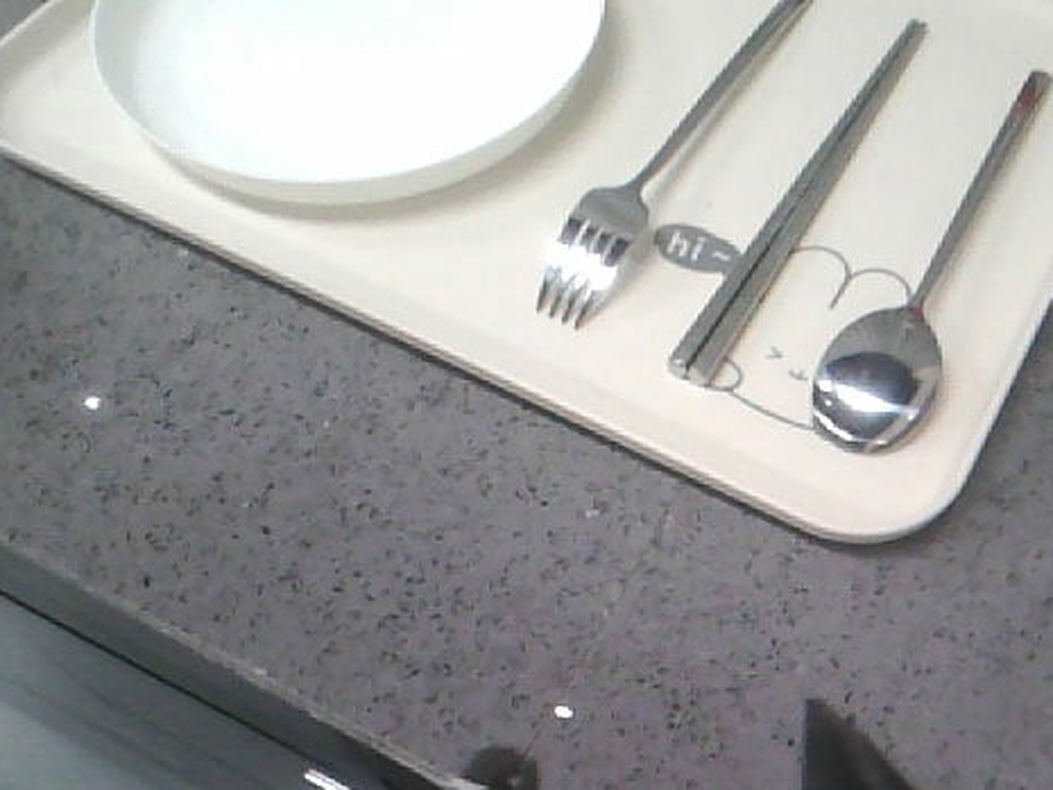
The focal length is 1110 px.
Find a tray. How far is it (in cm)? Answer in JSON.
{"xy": [438, 270], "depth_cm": 37.2}
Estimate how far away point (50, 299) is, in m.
0.366
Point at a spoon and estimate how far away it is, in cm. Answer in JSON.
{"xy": [875, 383], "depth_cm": 34.3}
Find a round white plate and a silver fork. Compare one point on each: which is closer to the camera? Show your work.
Round white plate: at (290, 100), depth ~ 40.6 cm
Silver fork: at (603, 227), depth ~ 36.4 cm
Compare the depths: 36.4 < 40.6
Closer: silver fork
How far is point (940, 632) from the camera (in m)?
0.310
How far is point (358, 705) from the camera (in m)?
0.299
